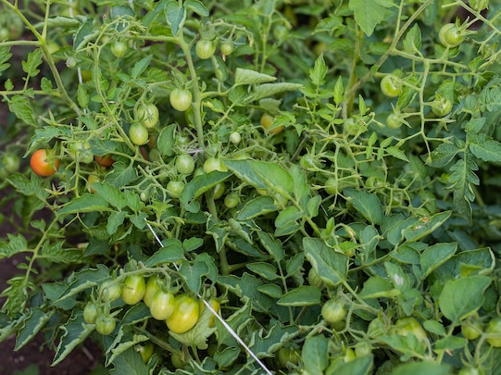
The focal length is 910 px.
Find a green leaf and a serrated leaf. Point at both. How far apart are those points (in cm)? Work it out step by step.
Green leaf: at (263, 175), depth ≈ 89.9 cm
Serrated leaf: at (71, 335), depth ≈ 97.6 cm
Offset in the image plane ≈ 26.3 cm
Depth offset = 97.6 - 89.9 = 7.7 cm
Straight-line distance = sqrt(offset in the image plane^2 + depth offset^2) = sqrt(26.3^2 + 7.7^2) = 27.4 cm
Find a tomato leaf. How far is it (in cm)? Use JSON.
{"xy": [462, 296], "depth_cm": 86.0}
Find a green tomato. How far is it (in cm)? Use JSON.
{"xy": [183, 314], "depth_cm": 95.3}
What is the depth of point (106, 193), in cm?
97.9
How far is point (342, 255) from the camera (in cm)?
92.4
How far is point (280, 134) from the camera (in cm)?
122.4
